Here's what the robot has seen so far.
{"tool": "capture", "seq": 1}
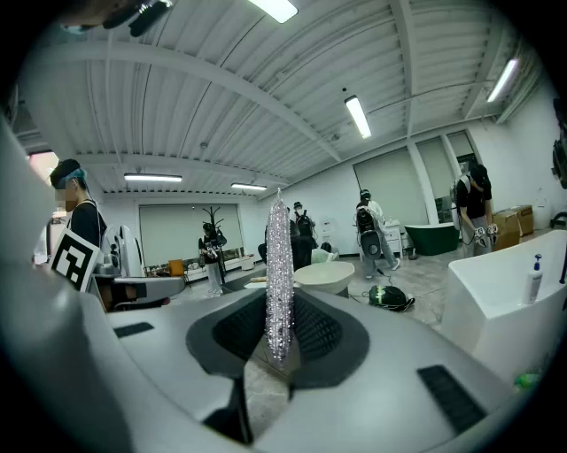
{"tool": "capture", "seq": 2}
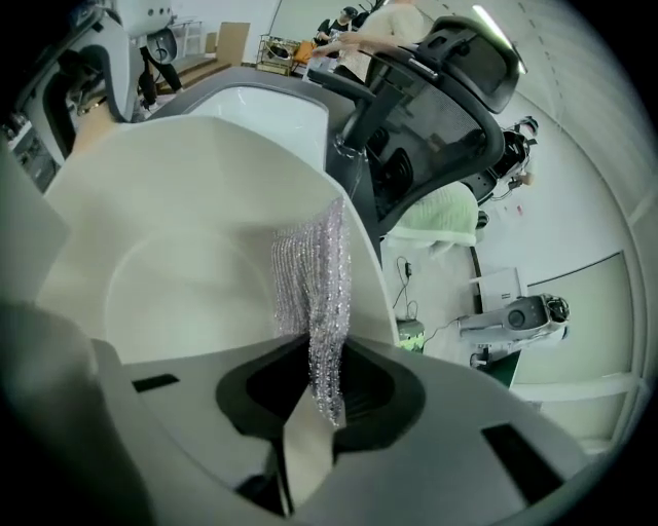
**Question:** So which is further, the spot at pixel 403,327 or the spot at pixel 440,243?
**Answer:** The spot at pixel 403,327.

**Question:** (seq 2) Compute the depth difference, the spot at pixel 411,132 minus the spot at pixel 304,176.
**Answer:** 0.25 m.

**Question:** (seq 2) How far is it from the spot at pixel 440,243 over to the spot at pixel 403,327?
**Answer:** 0.60 m.

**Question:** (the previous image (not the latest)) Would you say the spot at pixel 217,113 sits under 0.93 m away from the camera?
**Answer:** No.

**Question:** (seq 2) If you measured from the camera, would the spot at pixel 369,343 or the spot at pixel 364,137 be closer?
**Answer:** The spot at pixel 369,343.

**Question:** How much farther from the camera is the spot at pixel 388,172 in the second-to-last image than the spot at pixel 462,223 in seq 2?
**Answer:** 2.31 m.

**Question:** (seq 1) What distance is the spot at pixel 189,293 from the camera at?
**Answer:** 2.63 m.

